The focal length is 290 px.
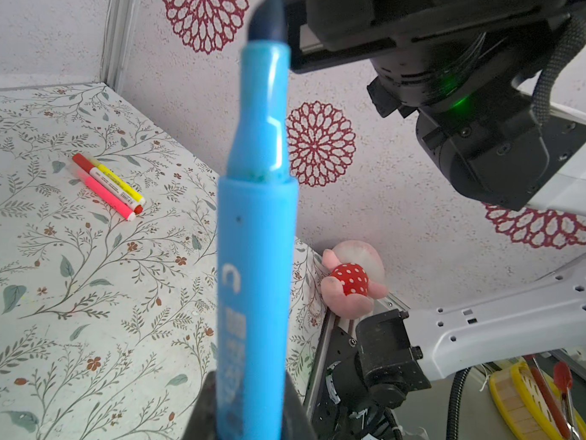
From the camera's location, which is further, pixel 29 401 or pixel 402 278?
pixel 402 278

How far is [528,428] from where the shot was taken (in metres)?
0.61

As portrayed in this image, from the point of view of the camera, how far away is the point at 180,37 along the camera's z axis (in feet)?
2.01

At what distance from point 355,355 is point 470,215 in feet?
1.19

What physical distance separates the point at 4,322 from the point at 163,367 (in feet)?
0.56

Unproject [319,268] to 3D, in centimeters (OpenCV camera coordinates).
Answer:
(5.0, 9.8, 62.9)

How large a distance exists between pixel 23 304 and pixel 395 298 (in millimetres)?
698

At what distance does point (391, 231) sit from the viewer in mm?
658

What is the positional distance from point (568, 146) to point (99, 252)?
0.47 metres

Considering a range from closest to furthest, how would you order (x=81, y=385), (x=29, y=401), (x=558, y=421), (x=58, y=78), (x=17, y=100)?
(x=29, y=401) → (x=81, y=385) → (x=17, y=100) → (x=58, y=78) → (x=558, y=421)

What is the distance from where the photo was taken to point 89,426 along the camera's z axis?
24.6 cm

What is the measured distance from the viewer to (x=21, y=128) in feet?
1.37

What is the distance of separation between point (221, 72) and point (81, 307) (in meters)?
0.52

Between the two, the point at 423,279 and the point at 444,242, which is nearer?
the point at 444,242

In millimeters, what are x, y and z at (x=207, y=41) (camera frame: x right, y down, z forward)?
(-190, -361, 601)

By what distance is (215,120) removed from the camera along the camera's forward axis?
66.5cm

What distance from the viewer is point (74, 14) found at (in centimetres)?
53.4

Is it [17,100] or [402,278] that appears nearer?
[17,100]

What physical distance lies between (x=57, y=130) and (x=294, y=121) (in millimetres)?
456

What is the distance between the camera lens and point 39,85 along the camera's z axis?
1.703 ft

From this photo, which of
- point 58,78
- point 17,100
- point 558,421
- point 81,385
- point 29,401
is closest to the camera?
point 29,401

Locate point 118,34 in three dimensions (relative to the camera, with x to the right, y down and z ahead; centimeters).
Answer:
(-41.6, -41.2, 62.6)

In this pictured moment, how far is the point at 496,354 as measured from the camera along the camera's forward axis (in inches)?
13.46
